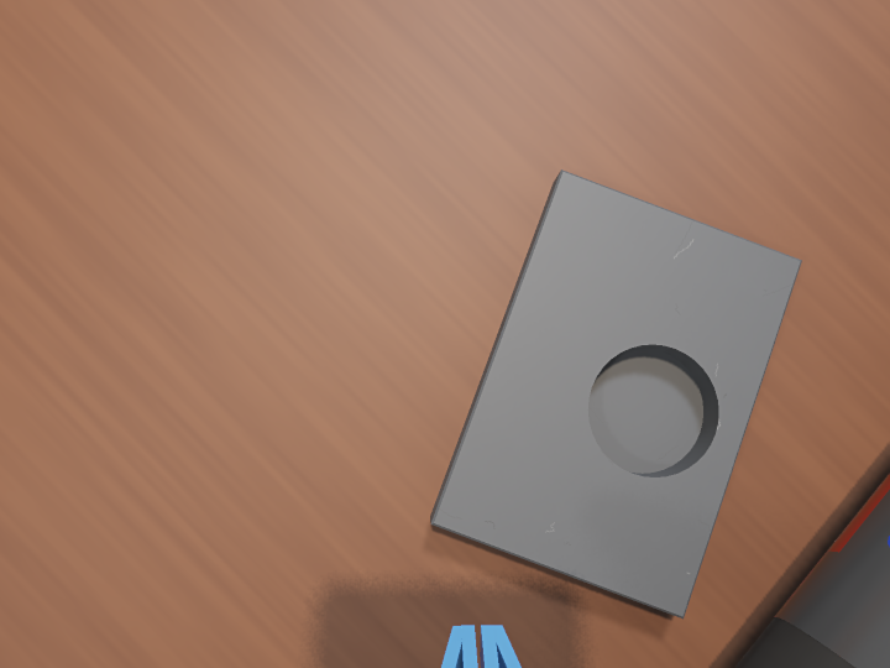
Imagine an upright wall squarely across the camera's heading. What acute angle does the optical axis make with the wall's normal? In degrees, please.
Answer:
85
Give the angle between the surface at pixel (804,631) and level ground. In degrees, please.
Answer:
84
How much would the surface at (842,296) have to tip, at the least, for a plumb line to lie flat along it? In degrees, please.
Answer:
90
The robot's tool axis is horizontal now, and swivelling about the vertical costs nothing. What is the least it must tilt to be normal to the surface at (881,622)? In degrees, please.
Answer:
26
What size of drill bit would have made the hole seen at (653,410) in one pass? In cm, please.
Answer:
2.8
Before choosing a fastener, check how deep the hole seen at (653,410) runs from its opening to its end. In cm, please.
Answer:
0.9
